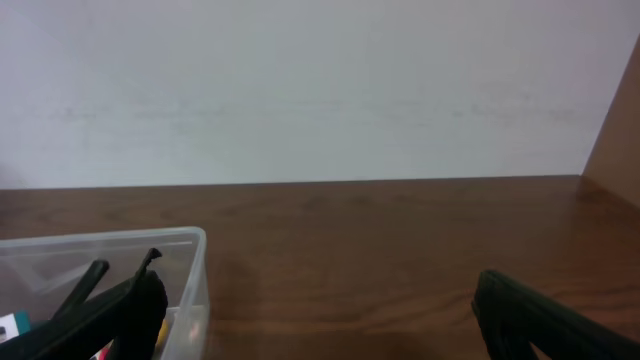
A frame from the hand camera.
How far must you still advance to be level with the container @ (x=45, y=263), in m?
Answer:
Around 0.181 m
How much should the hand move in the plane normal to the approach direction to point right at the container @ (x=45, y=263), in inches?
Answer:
Left: 10.7 in and down: 5.4 in
